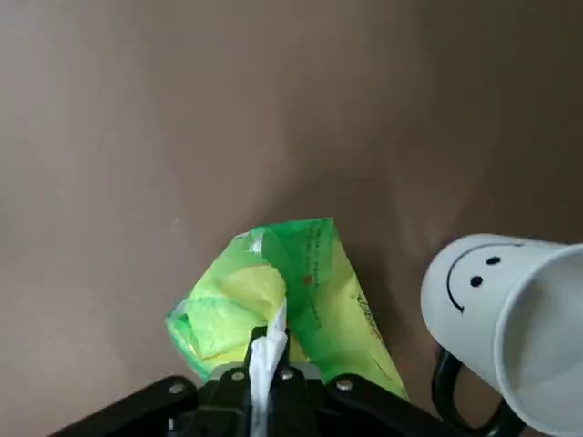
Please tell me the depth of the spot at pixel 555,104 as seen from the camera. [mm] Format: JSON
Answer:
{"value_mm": 253}
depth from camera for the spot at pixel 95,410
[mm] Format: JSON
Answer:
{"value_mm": 226}
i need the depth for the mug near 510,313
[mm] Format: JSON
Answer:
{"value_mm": 162}
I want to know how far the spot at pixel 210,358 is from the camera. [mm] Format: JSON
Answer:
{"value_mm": 155}
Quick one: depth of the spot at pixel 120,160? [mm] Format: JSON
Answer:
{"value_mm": 219}
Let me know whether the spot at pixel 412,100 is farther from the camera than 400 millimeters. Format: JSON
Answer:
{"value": false}
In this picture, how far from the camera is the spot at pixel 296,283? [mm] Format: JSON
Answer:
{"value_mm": 159}
